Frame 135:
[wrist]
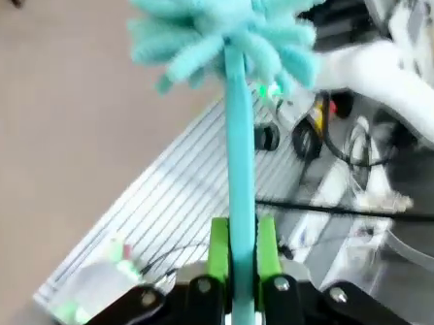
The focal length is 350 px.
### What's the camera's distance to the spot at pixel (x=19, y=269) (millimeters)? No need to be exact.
Depth: 511 mm.

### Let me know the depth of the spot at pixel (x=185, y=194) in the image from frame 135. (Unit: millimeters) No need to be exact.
It's roughly 911 mm from the lens.

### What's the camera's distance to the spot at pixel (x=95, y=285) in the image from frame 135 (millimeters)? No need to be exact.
About 680 mm.

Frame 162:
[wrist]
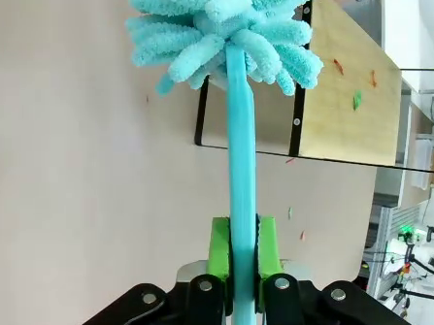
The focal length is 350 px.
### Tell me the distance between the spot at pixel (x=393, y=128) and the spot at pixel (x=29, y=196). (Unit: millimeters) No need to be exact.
618 mm or so.

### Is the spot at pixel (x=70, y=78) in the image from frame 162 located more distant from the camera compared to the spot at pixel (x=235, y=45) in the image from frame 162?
Yes

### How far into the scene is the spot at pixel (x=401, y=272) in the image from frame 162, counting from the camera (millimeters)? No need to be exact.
About 2174 mm from the camera.

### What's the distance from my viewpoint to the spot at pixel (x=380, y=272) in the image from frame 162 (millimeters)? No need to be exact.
It's roughly 1843 mm from the lens.

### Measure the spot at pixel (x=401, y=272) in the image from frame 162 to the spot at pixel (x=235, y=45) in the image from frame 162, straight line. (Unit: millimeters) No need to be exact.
Roughly 2567 mm.

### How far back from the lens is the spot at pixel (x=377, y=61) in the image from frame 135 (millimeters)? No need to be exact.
It's about 805 mm away.

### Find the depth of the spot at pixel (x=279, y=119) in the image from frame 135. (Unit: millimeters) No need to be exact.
It's about 1121 mm away.

